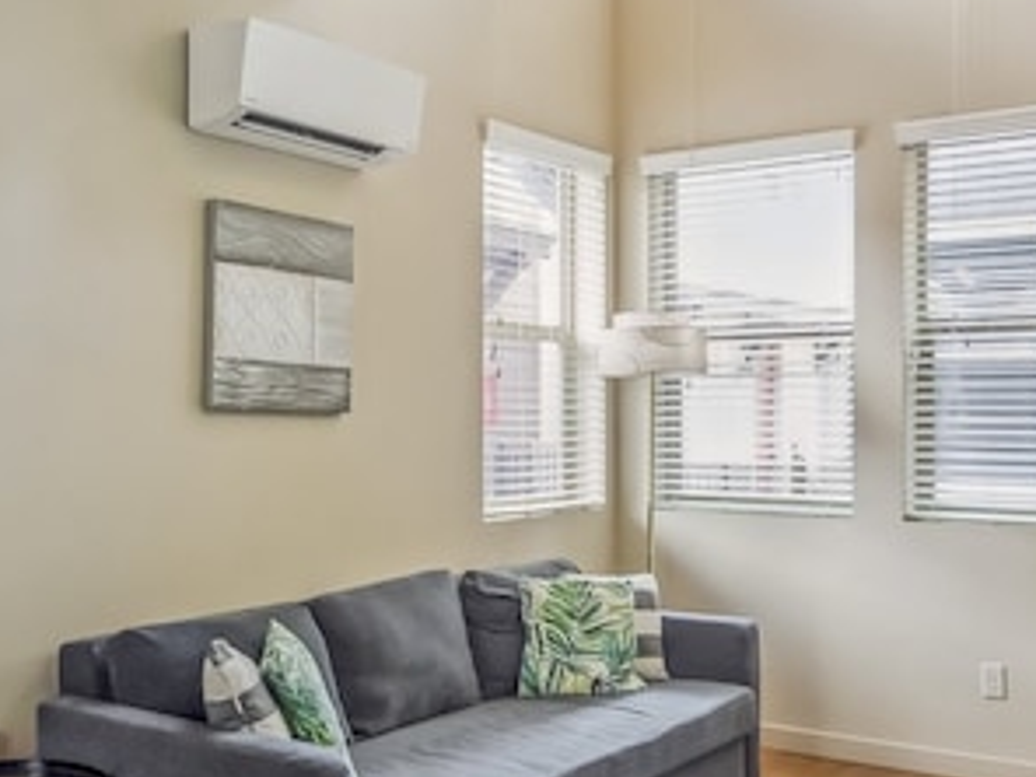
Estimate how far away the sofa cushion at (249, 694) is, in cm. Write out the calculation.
Opposite edges: (218, 637), (269, 737)
Actual size ~ 26.4 cm
Apparent size = sqrt((269 - 218)**2 + (737 - 637)**2) = 112 px
Focal length ~ 1330 px
Depth = focal length * actual size / apparent size = 1330 * 26.4 / 112 = 313.5 cm
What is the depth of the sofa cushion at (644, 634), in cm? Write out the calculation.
Opposite edges: (639, 573), (656, 683)
Actual size ~ 37.7 cm
Apparent size = sqrt((656 - 639)**2 + (683 - 573)**2) = 111 px
Depth = focal length * actual size / apparent size = 1330 * 37.7 / 111 = 451.7 cm
